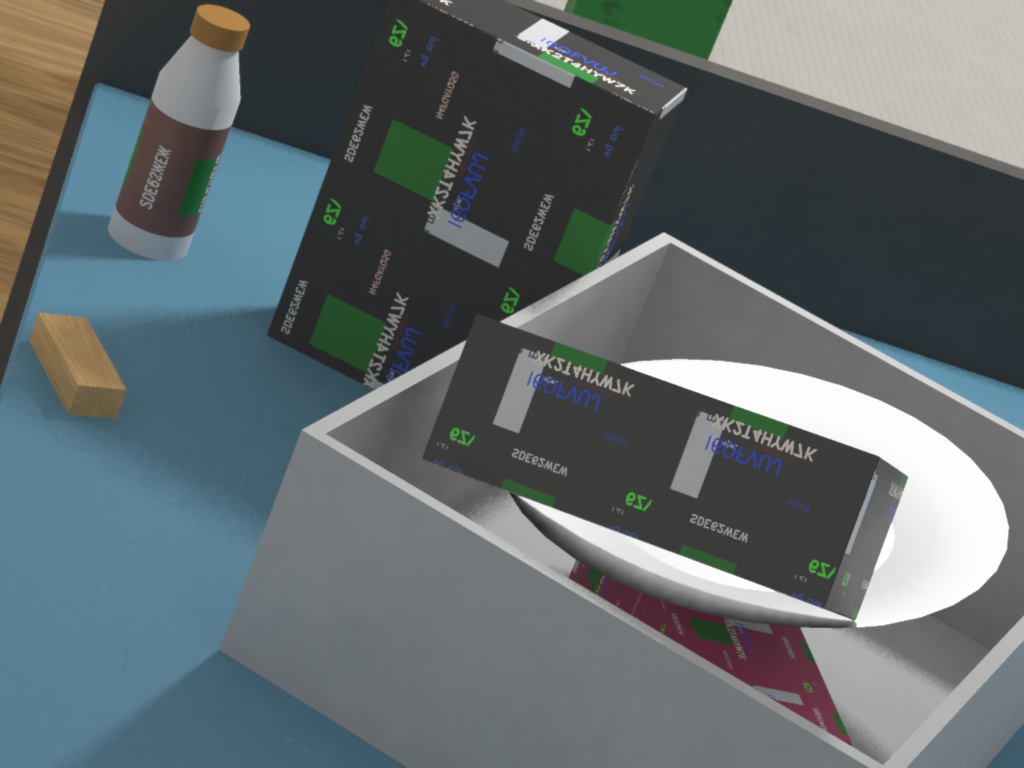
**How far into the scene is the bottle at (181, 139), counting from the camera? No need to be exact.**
1.7 m

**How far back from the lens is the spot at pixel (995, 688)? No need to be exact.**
1.5 m

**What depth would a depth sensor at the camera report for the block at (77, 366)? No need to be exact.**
1.6 m

